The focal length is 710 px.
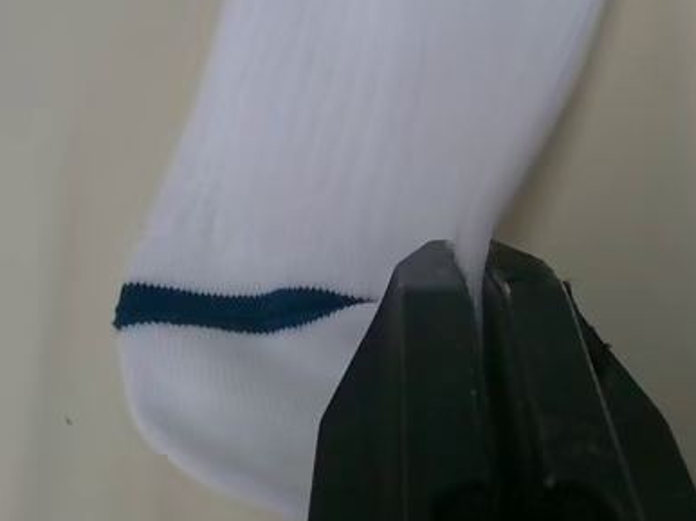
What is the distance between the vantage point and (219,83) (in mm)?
136

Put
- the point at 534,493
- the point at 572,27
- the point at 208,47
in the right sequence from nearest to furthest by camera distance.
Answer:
the point at 534,493 < the point at 572,27 < the point at 208,47

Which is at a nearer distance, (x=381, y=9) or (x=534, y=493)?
(x=534, y=493)

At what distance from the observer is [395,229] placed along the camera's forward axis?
11.1 cm

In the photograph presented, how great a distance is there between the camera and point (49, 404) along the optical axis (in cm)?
14.7

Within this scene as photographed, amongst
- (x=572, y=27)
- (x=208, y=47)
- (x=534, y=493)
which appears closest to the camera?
(x=534, y=493)

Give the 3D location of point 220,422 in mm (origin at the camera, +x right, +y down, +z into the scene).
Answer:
(-19, 24, 112)

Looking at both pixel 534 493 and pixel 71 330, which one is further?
pixel 71 330

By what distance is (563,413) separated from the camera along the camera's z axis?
0.062m

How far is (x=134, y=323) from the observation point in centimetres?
12.7

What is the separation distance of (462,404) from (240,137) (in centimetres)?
8.0

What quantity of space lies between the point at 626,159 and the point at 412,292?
5.2 cm

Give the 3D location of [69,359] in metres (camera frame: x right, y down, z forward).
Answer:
(-0.055, 0.019, 0.147)

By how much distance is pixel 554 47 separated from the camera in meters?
0.108

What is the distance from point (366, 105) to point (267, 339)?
0.138ft

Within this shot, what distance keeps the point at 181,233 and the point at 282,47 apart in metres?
0.039

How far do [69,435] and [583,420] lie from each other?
11.1 centimetres

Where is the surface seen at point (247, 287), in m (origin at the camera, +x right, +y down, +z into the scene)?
(-0.016, 0.004, 0.119)

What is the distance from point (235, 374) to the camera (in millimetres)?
114

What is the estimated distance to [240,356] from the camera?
11.5cm

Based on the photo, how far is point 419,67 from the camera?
0.118 metres

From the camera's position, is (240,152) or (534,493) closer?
(534,493)
